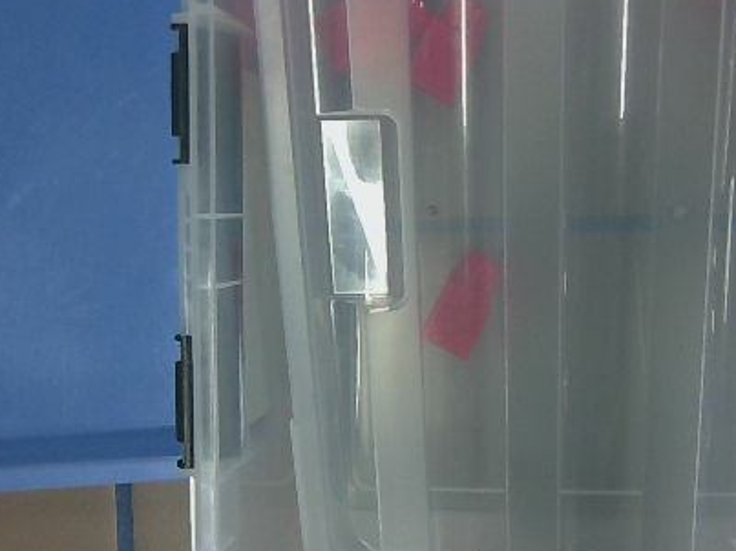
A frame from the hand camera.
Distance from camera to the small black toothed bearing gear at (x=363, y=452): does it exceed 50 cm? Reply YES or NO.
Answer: No small black toothed bearing gear in view, so I can't say.
What distance separates point (x=31, y=402) from the camera? Reply in plain English.
Answer: About 53.1 cm from the camera.
Can you tell me which is farther away, the dark clip at (x=181, y=108) or point (x=114, y=70)? Reply in plain English.
Answer: Point (x=114, y=70) is deeper.
